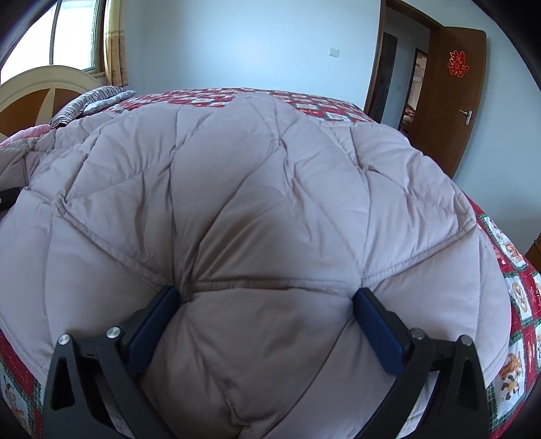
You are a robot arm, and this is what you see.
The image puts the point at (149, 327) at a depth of 71 mm.
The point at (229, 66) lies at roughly 1559 mm from the camera.
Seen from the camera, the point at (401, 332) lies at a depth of 61 mm.
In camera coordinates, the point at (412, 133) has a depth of 1951 mm.
